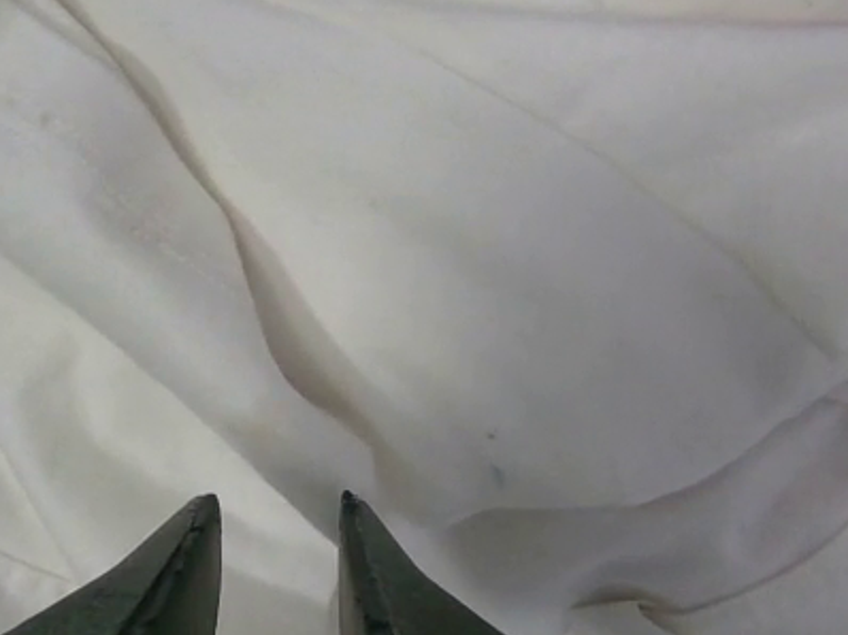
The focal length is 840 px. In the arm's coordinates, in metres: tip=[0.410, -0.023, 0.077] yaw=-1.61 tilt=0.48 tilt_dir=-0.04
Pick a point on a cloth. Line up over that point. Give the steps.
Cloth: at (537, 226)
Where the gripper would land: (281, 464)
Error right in the image ~ 0.043 m
Error up in the image ~ 0.049 m
Image right, in the arm's axes = (cos(yaw), sin(yaw)) = (cos(-1.61), sin(-1.61)) = (-0.039, -0.999)
Image up, in the arm's axes = (-sin(yaw), cos(yaw)) = (0.999, -0.039)
Move = error right * image right + error up * image up = 0.043 * (-0.039, -0.999) + 0.049 * (0.999, -0.039) = (0.047, -0.045) m
New position = tip + move = (0.410, -0.023) + (0.047, -0.045) = (0.457, -0.068) m
Distance to move = sqrt(0.047**2 + (-0.045)**2) = 0.065 m
Lined up already (within 0.02 m)? 0.065 >= 0.02, so no
